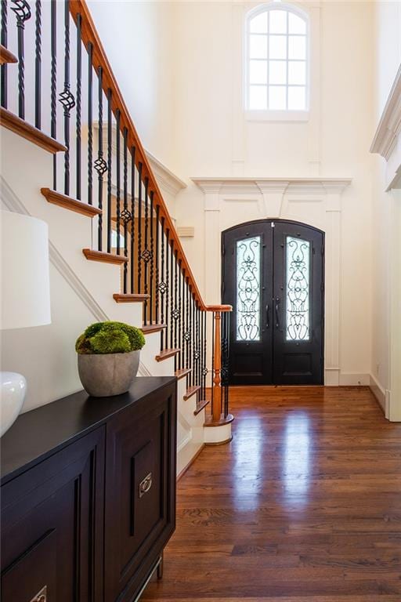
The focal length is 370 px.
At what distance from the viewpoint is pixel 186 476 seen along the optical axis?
2738 millimetres

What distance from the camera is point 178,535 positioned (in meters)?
2.05

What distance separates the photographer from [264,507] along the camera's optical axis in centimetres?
233

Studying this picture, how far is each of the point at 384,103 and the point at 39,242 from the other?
4.93m

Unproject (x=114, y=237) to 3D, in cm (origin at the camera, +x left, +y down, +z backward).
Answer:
(125, -92, -545)

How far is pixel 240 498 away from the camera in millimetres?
2439

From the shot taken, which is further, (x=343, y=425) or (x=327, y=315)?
(x=327, y=315)

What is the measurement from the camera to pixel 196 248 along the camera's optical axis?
5504mm

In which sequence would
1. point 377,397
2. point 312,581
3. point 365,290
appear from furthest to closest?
1. point 365,290
2. point 377,397
3. point 312,581

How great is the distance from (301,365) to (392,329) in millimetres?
1665

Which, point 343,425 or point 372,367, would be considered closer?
point 343,425

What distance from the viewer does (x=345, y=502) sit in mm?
2367

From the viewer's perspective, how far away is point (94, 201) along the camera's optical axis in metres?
3.62

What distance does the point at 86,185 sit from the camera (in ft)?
11.1

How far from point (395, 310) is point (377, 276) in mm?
996

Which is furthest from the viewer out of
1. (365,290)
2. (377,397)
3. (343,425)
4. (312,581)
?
(365,290)

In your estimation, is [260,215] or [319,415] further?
[260,215]

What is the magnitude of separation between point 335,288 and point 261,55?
11.8ft

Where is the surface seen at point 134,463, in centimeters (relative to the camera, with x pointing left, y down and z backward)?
(25, 60, -139)

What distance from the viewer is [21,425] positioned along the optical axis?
115 cm

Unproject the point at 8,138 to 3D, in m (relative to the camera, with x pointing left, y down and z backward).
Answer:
(0.63, -0.53, -1.23)

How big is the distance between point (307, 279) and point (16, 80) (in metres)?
4.22

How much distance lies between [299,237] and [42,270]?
4.94 m
